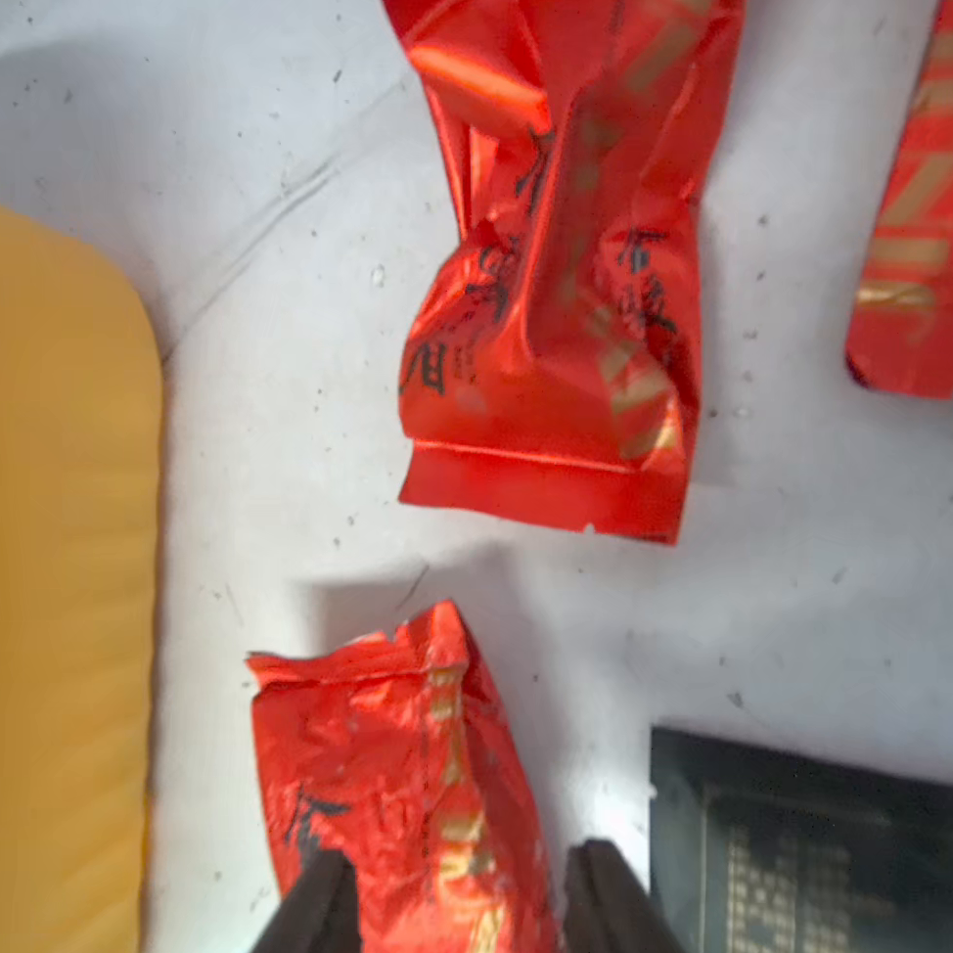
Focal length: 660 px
In the gripper's frame, the creased red sachet seen at [569, 39] sits relative to its pointing line, up or down, at 4.0 inches up.
The side-to-side move that centers the gripper on the shallow yellow plastic storage box seen at [28, 344] is 3.6 inches to the left.
The depth of the shallow yellow plastic storage box seen at [28, 344] is 5.4 inches.
